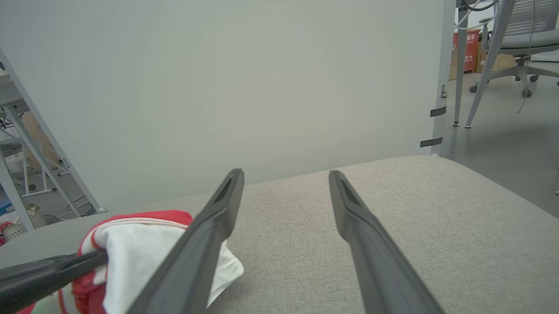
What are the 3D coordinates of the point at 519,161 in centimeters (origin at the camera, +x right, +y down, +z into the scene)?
(111.2, 2.4, 94.3)

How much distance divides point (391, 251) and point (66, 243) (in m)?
0.56

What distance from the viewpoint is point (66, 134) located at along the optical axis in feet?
2.13

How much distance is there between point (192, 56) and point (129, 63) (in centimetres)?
17.5

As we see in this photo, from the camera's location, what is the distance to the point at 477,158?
1039 mm

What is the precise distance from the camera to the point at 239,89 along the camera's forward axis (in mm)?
584

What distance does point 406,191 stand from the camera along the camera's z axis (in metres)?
0.34

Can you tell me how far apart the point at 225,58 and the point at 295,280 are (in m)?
0.53

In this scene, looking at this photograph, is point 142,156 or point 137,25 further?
point 142,156

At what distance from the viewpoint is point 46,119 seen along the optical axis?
0.63 metres

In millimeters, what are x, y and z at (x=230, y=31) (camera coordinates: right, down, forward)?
(-122, -311, 526)

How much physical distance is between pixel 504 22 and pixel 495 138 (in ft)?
2.07

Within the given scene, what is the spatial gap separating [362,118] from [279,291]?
0.52m

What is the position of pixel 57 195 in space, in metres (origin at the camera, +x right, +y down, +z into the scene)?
(-1.887, 0.330, 1.730)

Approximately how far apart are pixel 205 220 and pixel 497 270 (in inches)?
11.65

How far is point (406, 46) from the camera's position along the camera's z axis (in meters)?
0.53

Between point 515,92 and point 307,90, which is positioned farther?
point 515,92

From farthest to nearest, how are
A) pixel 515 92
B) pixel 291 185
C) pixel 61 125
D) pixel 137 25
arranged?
pixel 515 92
pixel 61 125
pixel 137 25
pixel 291 185

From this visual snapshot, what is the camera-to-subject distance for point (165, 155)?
0.67m

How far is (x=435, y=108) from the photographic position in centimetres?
59.8

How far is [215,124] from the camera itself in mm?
626

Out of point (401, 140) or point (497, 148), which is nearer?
point (401, 140)

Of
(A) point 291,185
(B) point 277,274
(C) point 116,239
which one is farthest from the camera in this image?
(A) point 291,185
